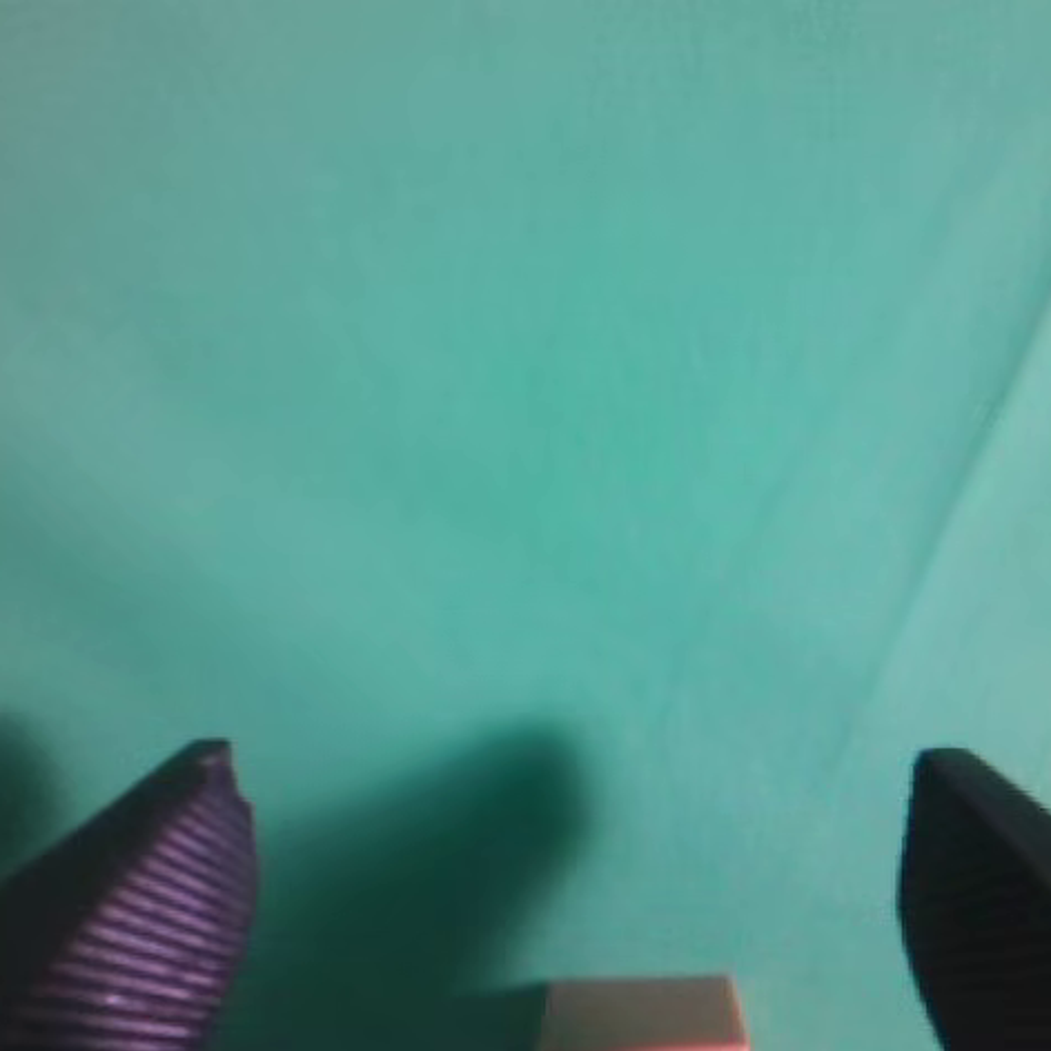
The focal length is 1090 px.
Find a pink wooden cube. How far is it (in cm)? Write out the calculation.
Position in the image: (682, 1023)
Endpoints: (544, 1023), (742, 1023)
Apparent span = 742 - 544 = 198 px
True span: about 3.0 cm
Distance = focal length * true span / apparent span = 1090 * 3.0 / 198 = 16.5 cm
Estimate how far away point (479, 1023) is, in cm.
18.3
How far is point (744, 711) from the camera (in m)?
0.180
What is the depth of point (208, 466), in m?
0.197
